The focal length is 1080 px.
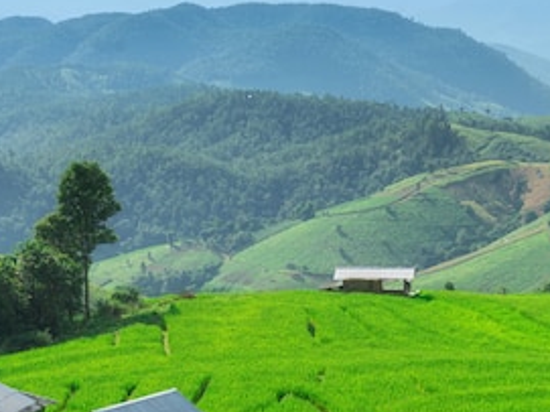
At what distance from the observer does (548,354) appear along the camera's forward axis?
74.7 metres

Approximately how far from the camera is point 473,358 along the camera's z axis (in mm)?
70162

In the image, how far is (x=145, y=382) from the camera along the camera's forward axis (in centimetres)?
6331

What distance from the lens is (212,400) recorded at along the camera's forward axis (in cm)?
6008

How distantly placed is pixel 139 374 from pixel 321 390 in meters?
12.1

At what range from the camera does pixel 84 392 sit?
61.8 meters

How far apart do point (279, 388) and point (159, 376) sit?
7968mm

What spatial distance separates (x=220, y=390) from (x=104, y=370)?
10258mm

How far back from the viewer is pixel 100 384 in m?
63.8

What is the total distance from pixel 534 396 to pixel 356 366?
12.1 m

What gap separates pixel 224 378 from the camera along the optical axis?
6499 centimetres

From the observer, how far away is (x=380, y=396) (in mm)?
60598

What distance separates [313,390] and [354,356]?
38.4 feet

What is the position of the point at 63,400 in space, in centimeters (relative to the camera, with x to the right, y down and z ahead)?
(-1200, 1108, 6064)

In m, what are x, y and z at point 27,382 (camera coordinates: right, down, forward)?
(-15.38, 10.98, 66.23)

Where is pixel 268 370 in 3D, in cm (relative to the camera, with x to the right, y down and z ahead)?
(-39, 1024, 6692)

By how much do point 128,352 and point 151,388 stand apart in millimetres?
15342

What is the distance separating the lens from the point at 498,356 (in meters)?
71.6
